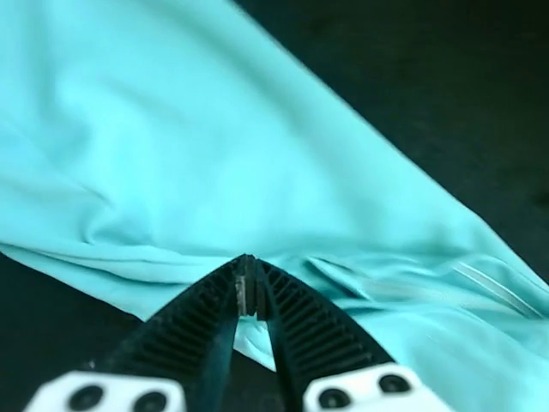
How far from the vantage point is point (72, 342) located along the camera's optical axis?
199 millimetres

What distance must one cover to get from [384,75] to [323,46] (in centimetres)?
3.0

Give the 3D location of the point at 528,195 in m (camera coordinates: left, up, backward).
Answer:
(-0.123, 0.002, -0.186)

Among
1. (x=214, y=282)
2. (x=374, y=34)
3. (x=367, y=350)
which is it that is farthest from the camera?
(x=374, y=34)

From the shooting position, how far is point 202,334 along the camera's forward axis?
9.3cm

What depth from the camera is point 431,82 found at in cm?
17.4

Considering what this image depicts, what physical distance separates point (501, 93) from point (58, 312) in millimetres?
235

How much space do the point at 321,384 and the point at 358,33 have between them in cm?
14.5

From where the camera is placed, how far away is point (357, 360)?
0.084 m

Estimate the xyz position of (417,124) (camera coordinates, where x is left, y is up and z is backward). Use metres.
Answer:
(-0.067, 0.034, -0.177)

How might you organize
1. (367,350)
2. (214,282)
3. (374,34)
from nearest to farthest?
(367,350), (214,282), (374,34)

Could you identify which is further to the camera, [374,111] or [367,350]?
[374,111]

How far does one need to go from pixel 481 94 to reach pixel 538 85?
0.026 m

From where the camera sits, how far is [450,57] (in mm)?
172

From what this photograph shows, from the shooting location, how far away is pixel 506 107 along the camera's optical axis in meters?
0.177

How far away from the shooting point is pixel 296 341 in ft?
0.297

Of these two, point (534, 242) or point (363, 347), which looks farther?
point (534, 242)

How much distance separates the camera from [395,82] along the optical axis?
17.3cm

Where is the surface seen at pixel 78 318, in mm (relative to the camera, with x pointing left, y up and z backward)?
(97, -60, -198)

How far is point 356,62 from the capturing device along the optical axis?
0.171 m

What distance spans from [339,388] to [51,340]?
180 millimetres

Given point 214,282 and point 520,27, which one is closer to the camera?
point 214,282

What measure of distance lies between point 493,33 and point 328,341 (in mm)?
157
